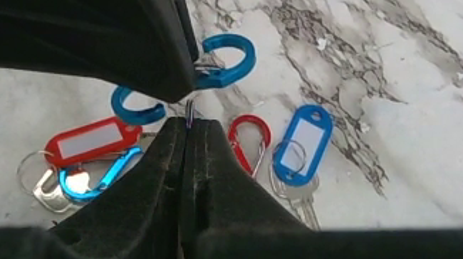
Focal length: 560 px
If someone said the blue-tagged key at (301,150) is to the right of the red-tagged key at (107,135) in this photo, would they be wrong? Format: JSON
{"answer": "no"}

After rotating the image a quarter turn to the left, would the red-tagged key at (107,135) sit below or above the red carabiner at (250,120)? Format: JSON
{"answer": "below"}

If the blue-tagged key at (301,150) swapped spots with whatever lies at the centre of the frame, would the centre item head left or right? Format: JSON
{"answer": "right"}

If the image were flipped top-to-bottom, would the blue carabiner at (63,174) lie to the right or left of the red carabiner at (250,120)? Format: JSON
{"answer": "left"}

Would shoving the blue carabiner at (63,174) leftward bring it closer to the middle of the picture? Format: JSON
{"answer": "no"}

